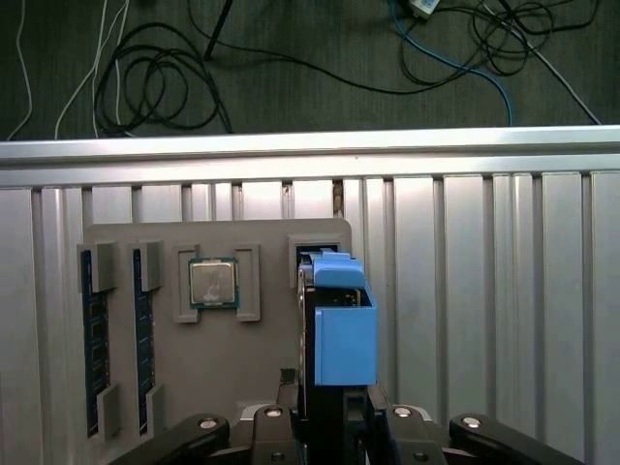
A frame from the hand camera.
[request] Estimate how far from the lens the disk @ [342, 328] is.
[A] 4.4in
[B] 8.4in
[C] 31.0in
[D] 16.1in
[reply] A
[request] what is distance of pixel [18, 298] to the camera
[A] 17.1in
[B] 5.9in
[C] 8.4in
[D] 12.0in
[reply] D
[request] Find the distance between the tray @ [262, 349] and the camera.
[A] 11.7in
[B] 3.3in
[C] 6.2in
[reply] A
[request] between pixel [413, 427] and pixel [34, 115] which is further from camera
[A] pixel [34, 115]
[B] pixel [413, 427]
[reply] A
[request] Which is closer to the camera if you compare pixel [77, 136] and pixel [482, 264]?
[A] pixel [482, 264]
[B] pixel [77, 136]
[reply] A
